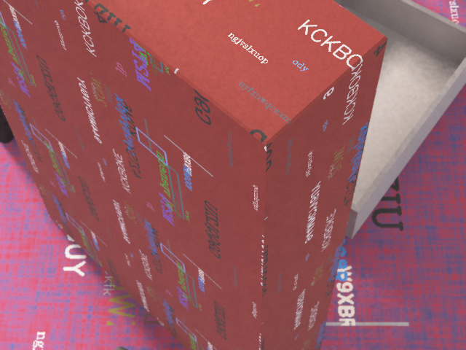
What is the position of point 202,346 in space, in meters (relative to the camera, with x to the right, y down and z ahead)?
(-0.018, 0.098, 0.482)

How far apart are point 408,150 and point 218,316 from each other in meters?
0.215

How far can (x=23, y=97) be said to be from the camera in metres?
0.407

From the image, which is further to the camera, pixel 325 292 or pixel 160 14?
pixel 325 292

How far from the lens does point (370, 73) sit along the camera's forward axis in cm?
26.8

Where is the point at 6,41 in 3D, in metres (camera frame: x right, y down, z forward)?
(-0.098, -0.058, 0.366)

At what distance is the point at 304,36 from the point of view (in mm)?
259

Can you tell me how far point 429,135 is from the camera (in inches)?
23.47

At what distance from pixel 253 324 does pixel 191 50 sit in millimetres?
157

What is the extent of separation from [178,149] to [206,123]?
0.119 feet

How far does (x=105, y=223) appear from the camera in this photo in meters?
0.456

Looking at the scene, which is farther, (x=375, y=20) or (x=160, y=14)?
(x=375, y=20)

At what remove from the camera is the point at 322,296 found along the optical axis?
422 mm

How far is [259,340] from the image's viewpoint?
0.383 m

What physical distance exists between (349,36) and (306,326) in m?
0.215

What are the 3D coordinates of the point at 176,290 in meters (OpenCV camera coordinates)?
(-0.029, 0.060, 0.437)

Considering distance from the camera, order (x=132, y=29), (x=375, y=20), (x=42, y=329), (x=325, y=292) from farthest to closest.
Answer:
(x=375, y=20)
(x=42, y=329)
(x=325, y=292)
(x=132, y=29)

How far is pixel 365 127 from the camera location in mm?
300

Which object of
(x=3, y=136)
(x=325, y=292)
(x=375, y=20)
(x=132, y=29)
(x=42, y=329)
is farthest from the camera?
(x=375, y=20)

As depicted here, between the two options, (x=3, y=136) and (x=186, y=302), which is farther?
(x=3, y=136)

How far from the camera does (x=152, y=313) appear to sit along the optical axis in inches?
20.65

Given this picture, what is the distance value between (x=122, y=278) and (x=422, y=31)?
0.937ft

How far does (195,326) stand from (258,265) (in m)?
0.156
